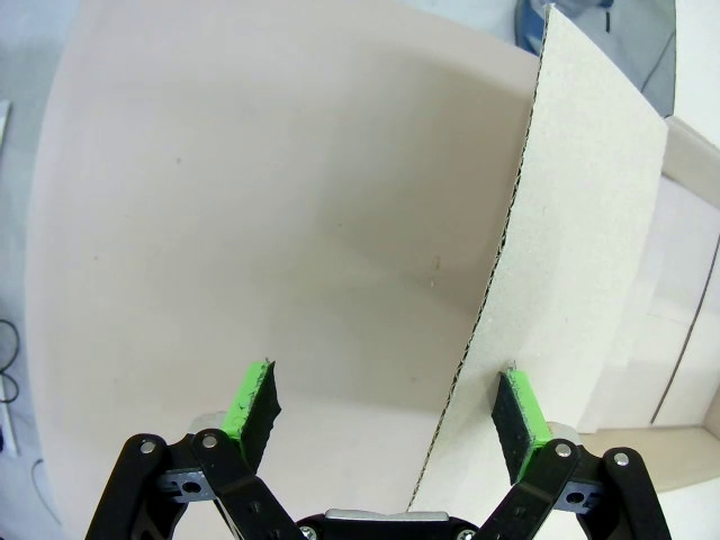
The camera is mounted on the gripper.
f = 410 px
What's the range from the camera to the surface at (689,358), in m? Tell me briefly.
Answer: The z-distance from the camera to the surface at (689,358) is 0.330 m.
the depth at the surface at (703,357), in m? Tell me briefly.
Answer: The surface at (703,357) has a depth from the camera of 0.333 m.
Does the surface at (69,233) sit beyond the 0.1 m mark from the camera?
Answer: Yes.
